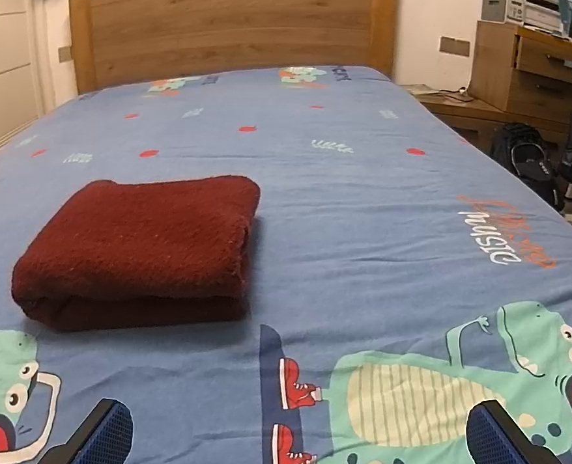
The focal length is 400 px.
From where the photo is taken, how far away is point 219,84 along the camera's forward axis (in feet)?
4.90

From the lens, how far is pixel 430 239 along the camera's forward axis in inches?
19.46

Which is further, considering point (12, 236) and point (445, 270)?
point (12, 236)

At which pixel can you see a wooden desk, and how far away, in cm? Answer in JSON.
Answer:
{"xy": [525, 67], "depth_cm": 142.7}

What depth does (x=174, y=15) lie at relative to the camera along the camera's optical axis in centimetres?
165.0

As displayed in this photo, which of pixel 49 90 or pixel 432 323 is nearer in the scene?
pixel 432 323

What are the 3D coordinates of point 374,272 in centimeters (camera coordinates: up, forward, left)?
(-4.4, 43.1, -9.7)

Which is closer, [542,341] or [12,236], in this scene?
[542,341]

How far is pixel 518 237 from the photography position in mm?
508

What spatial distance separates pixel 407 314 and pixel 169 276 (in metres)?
0.22

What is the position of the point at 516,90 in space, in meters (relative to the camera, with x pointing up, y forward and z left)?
(0.672, 1.518, -1.012)

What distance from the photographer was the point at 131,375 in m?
0.31

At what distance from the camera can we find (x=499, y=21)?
1.53 meters

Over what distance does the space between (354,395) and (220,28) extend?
181.1 cm

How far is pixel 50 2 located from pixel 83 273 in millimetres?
2071

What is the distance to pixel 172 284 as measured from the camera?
1.048ft

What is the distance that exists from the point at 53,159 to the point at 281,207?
2.068ft

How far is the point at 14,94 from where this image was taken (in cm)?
153.9
